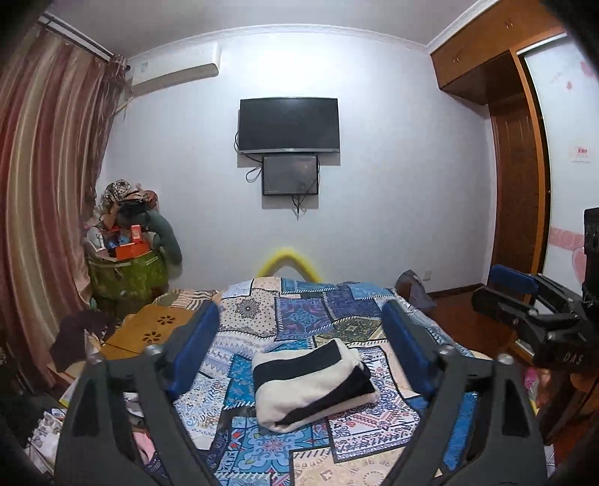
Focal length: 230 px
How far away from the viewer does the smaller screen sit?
Depth: 1.6 metres.
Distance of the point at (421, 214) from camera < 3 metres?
yes
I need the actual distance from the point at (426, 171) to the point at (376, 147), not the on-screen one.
Just about 0.5 metres.
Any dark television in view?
yes
